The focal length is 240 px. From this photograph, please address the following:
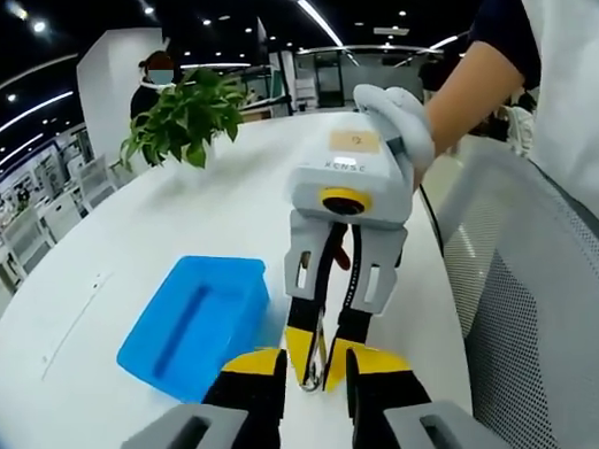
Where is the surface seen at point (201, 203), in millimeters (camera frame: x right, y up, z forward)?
(-234, 52, 549)

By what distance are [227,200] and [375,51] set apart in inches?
232.01

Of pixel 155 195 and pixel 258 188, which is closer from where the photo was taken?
pixel 258 188

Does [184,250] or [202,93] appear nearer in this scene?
[184,250]

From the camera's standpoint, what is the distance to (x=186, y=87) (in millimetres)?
554

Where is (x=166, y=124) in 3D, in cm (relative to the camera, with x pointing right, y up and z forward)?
(-34.7, 26.2, 52.4)

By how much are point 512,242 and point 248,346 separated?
1.043 ft

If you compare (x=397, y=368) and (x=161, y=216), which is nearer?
(x=397, y=368)

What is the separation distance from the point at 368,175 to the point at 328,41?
5.977 metres

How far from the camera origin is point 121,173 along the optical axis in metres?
2.309

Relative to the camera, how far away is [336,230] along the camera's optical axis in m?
0.172

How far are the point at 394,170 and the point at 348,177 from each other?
0.075 ft

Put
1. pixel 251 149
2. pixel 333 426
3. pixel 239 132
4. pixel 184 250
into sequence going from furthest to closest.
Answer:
pixel 239 132 → pixel 251 149 → pixel 184 250 → pixel 333 426

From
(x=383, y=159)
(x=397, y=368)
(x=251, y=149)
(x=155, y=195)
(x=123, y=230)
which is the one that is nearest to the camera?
(x=397, y=368)

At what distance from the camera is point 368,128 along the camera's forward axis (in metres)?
0.114

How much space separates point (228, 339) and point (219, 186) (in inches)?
20.25

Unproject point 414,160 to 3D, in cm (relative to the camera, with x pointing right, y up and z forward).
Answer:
(6.1, 3.6, 11.7)

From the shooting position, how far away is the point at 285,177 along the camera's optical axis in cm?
60.0

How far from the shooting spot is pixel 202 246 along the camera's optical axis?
0.395m

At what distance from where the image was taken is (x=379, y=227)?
0.514 feet

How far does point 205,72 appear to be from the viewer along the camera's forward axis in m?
0.546

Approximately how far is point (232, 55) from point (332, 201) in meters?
5.543

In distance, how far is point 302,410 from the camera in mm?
160
